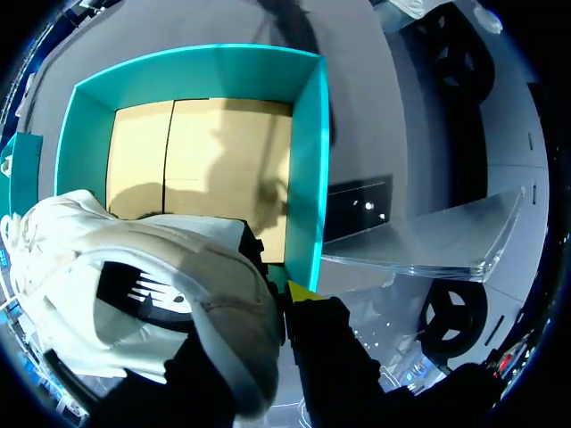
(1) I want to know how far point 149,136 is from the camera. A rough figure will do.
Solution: Around 26 cm.
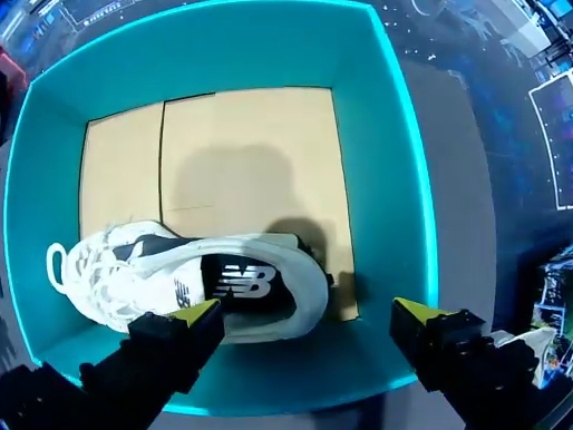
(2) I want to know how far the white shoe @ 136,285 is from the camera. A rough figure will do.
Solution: Around 15 cm.
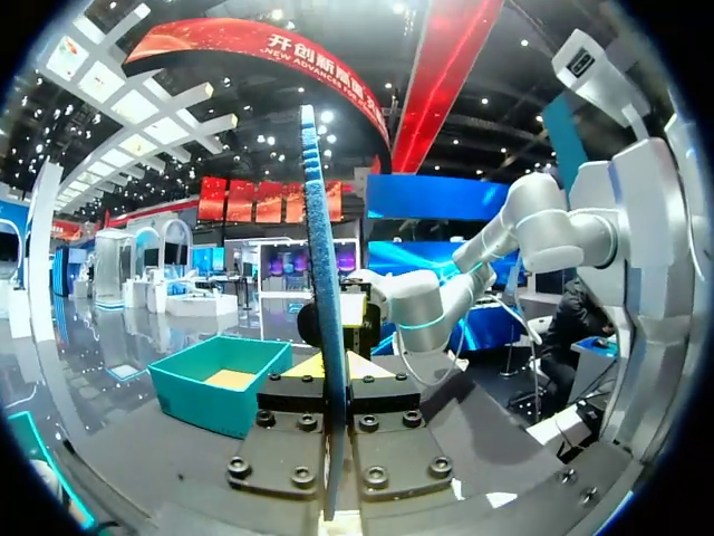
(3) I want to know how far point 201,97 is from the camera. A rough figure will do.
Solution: Around 322 cm.
